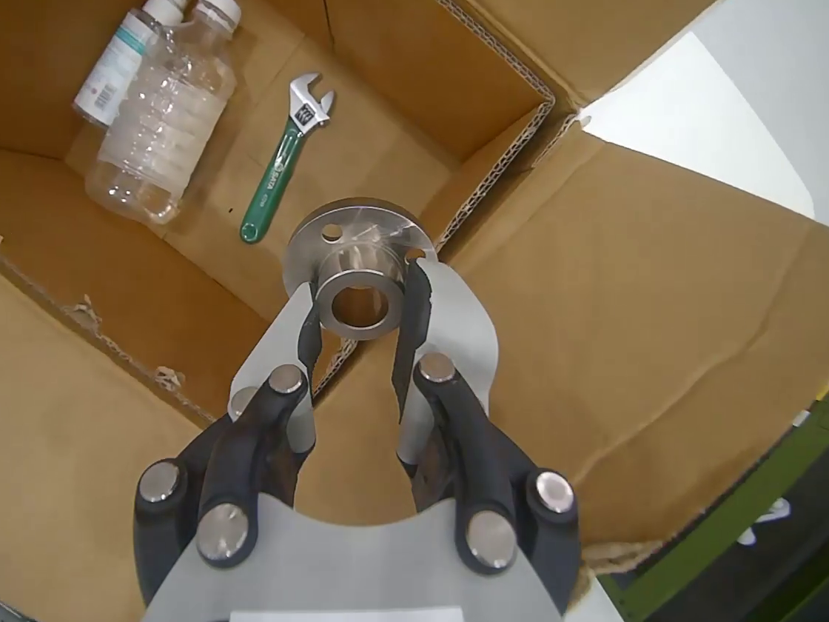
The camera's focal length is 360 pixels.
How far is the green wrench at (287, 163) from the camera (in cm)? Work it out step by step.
Actual size ≈ 14.9 cm
Endpoints: (261, 240), (319, 73)
Size in the image = √((319 - 261)² + (240 - 73)²) = 177 px
Depth = focal length · actual size / size in the image = 360 · 14.9 / 177 = 30.3 cm
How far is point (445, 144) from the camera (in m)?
0.291
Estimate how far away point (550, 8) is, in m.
0.127
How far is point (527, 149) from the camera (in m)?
0.164
